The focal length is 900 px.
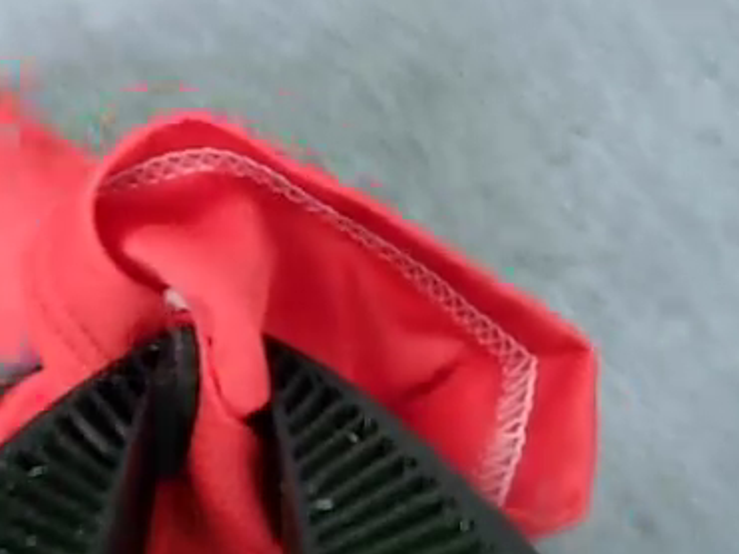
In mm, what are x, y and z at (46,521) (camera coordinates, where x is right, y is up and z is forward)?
(-32, -24, 90)

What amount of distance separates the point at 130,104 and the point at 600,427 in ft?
0.75

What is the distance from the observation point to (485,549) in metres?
0.09

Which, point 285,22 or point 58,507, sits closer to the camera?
point 58,507

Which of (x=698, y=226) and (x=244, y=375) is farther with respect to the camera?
(x=698, y=226)

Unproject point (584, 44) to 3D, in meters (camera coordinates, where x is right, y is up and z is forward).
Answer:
(0.094, 0.103, 0.410)

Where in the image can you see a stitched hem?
(383, 252)

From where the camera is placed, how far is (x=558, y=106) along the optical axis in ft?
1.31

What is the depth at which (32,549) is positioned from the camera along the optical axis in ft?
0.28

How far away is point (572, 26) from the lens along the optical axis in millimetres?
412

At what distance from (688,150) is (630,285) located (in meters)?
0.07

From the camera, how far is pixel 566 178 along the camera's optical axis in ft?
1.28

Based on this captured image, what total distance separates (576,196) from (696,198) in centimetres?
5.0

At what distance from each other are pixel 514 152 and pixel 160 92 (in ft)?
0.50

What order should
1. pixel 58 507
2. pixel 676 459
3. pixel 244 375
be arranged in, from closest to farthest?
pixel 58 507, pixel 244 375, pixel 676 459

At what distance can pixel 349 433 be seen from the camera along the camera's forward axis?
0.11 m

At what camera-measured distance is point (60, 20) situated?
0.38m

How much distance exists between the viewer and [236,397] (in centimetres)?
12.1
